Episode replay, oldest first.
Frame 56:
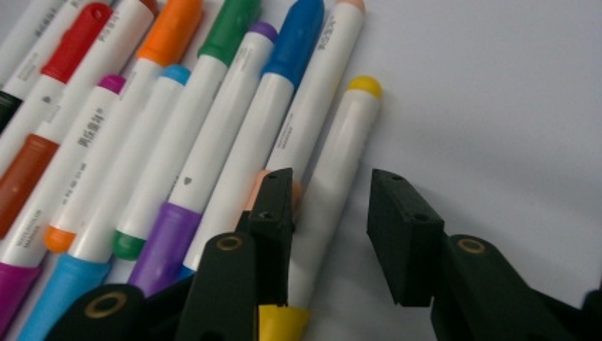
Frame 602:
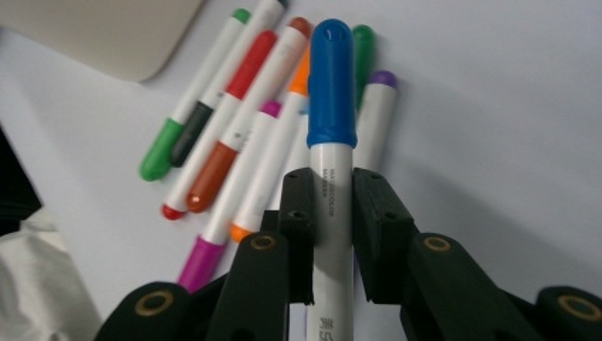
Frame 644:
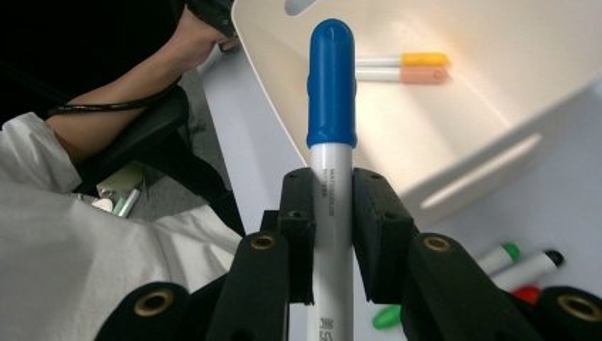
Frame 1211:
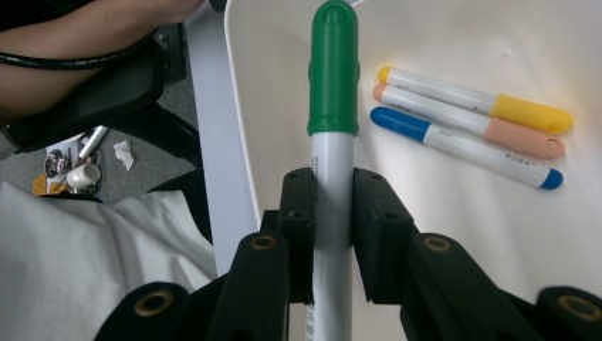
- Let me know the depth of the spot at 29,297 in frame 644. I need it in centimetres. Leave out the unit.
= 34.7
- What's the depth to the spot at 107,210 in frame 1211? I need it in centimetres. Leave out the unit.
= 40.8
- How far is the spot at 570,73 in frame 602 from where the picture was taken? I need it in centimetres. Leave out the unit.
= 13.0
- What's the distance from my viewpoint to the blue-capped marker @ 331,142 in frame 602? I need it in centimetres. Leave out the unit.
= 9.7
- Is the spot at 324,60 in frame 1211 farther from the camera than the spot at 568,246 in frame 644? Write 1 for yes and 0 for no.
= 0
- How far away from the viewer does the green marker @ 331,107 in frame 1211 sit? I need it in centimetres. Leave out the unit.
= 9.7
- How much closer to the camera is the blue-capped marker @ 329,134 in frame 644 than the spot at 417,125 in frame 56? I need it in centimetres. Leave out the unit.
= 2.9
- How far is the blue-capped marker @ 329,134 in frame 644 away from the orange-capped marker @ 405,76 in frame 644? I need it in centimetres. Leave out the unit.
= 27.3
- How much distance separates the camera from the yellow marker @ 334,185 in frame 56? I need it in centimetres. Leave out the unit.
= 11.3
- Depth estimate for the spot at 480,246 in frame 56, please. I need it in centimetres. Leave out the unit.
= 6.6
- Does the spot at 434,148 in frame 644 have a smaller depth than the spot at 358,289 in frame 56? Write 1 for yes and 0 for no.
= 0
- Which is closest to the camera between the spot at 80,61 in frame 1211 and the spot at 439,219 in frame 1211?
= spot at 439,219 in frame 1211
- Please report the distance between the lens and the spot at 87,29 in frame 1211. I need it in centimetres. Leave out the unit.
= 30.7
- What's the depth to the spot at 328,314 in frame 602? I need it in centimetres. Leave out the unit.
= 9.0
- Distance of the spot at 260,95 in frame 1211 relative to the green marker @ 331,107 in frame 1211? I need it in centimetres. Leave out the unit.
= 7.1
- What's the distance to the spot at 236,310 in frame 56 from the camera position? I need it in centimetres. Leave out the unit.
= 4.8
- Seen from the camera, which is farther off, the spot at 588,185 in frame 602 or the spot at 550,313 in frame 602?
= spot at 588,185 in frame 602
